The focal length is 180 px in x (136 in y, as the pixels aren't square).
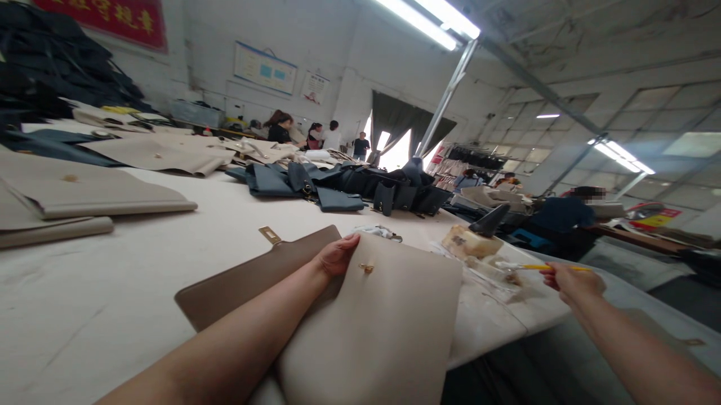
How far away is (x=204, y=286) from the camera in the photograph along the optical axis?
0.22 m

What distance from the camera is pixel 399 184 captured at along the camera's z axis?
826mm

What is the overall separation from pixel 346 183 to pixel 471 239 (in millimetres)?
656

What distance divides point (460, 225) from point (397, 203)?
0.33 meters

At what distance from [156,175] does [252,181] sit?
1.043ft

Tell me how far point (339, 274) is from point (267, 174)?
2.017 feet

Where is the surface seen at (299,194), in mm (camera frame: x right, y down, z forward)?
(-268, -54, 742)

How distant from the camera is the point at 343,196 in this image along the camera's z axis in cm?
76.9

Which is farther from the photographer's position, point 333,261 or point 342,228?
point 342,228

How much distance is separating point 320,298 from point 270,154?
44.73 inches

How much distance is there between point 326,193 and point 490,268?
64.0cm

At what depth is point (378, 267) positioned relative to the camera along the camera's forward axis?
10.59 inches

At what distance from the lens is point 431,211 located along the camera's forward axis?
3.039 ft

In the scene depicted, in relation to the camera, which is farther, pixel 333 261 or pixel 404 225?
pixel 404 225

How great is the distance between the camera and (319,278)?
0.29 meters

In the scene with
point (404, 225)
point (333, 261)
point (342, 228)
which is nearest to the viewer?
point (333, 261)

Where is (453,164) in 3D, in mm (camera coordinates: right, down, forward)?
(2945, -1746, 5926)

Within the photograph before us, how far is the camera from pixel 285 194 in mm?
709

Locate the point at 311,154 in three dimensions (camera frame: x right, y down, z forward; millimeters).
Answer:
(-482, -618, 1649)

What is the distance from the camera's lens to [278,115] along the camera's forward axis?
7.730 ft

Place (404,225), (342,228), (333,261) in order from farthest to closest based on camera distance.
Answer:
(404,225) → (342,228) → (333,261)

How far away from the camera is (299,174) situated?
2.514ft
